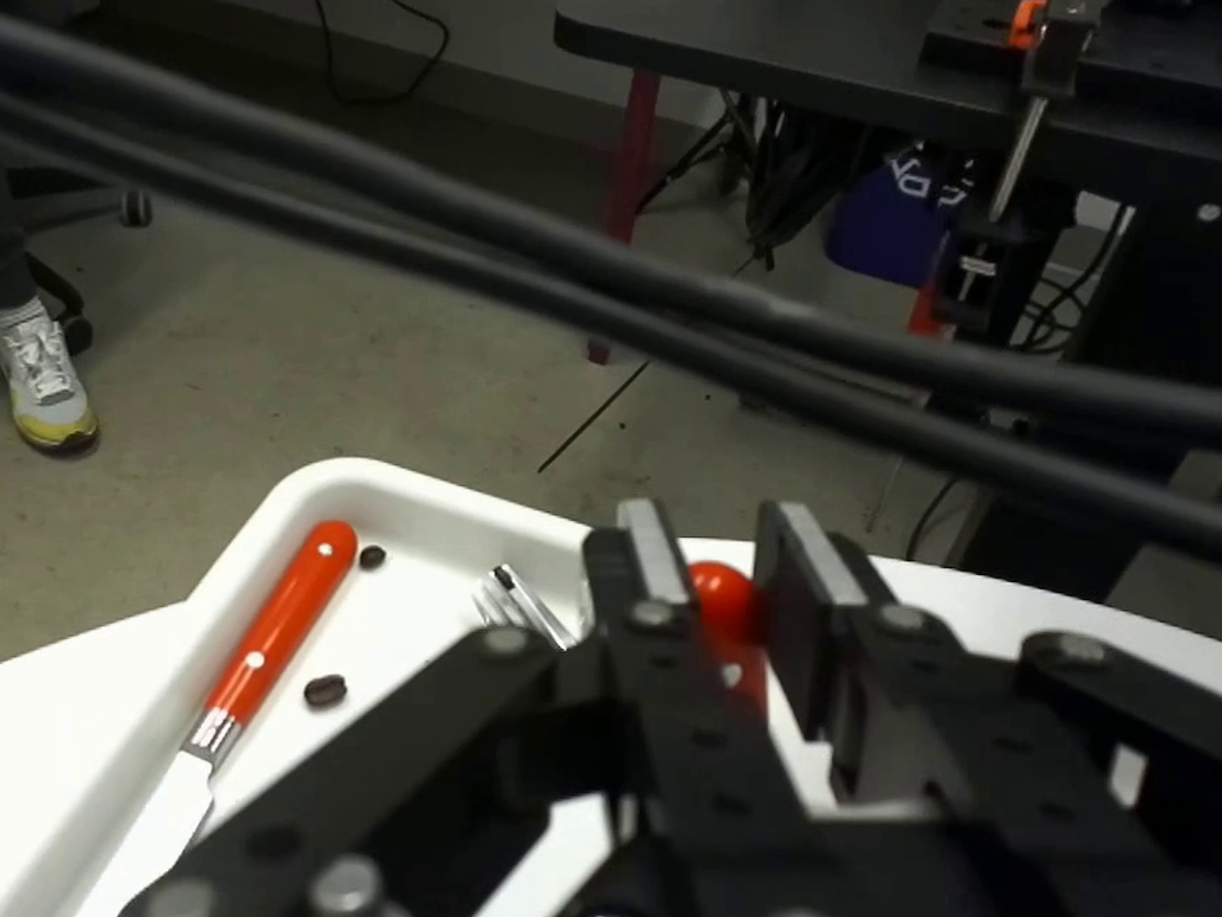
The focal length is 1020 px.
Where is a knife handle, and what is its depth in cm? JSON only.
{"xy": [317, 568], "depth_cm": 35.3}
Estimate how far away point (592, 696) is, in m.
0.120
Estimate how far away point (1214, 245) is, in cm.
47.2
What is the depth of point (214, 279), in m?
1.872
